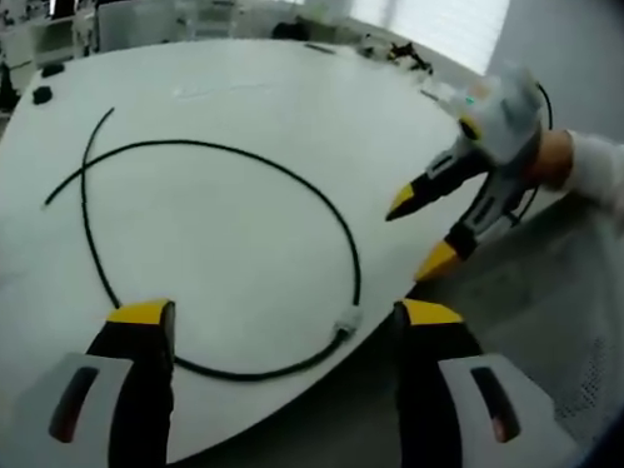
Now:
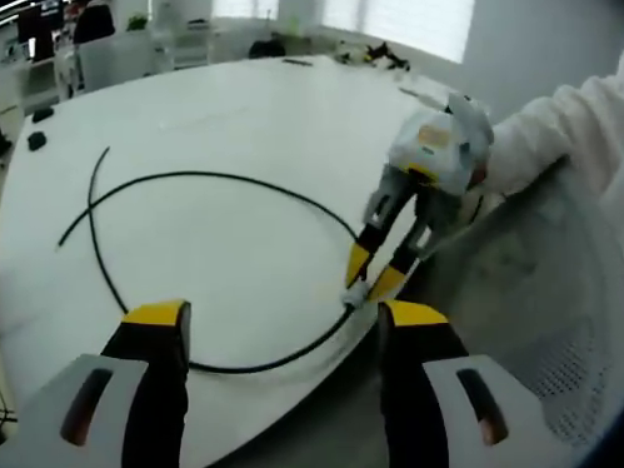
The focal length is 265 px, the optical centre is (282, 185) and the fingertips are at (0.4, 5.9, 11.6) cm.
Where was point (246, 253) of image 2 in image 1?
[244, 237]
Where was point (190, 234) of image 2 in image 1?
[186, 208]
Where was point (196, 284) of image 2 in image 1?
[185, 264]
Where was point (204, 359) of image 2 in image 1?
[189, 357]
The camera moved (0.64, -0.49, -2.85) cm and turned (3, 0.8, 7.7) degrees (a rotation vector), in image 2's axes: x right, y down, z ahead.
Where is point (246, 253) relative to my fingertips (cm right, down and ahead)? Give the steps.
Match in image 1: (244, 237)
Lens distortion: small
With the camera's turn undone = (244, 237) rotated by (-3, -0.8, -7.7) degrees = (248, 257)
Disparity in y = 257 - 253 = 4 px, too small to triangulate
Estimated depth ≈ 32.2 cm
Right of the camera ≈ -4.5 cm
Down from the camera ≈ 8.4 cm
Offset = (right, down, depth) - fingertips = (-4.5, 8.4, 32.2) - (0.4, 5.9, 11.6) = (-4.9, 2.5, 20.6) cm
Between the fingers? no
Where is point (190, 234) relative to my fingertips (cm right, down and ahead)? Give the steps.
Match in image 1: (186, 208)
Lens distortion: small
With the camera's turn undone = (186, 208) rotated by (-3, -0.8, -7.7) degrees = (186, 235)
Disparity in x = 186 - 190 = -4 px, too small to triangulate
Estimated depth ≈ 33.6 cm
Right of the camera ≈ -12.3 cm
Down from the camera ≈ 6.5 cm
Offset = (right, down, depth) - fingertips = (-12.3, 6.5, 33.6) - (0.4, 5.9, 11.6) = (-12.7, 0.6, 22.0) cm
Between the fingers? no
